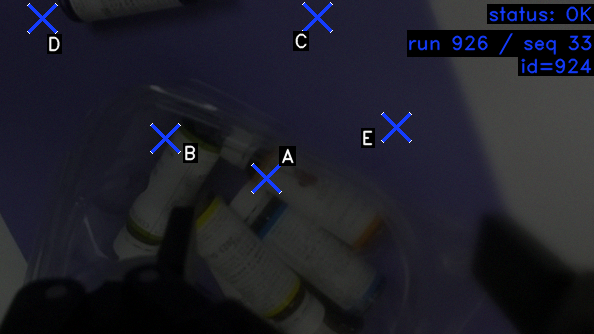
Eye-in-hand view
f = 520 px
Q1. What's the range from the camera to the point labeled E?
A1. Roughly 23.9 cm.

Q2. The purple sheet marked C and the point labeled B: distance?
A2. roughly 9.3 cm

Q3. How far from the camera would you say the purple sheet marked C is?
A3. Looks like 23.2 cm.

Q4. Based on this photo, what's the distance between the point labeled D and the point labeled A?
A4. Around 14.5 cm.

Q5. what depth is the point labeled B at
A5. It's 25.4 cm away.

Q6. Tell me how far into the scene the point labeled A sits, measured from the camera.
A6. Roughly 23.5 cm.

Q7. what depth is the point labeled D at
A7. About 25.7 cm from the camera.

